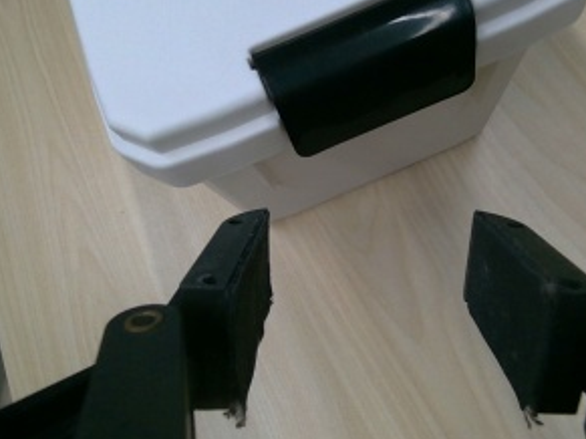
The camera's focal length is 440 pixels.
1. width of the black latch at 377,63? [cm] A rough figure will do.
3 cm.
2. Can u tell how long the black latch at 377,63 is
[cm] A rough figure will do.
6 cm.
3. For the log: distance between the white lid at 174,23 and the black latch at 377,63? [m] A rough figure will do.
0.07 m.
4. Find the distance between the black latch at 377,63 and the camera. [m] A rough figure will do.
0.13 m.
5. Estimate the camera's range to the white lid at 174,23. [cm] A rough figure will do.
14 cm.
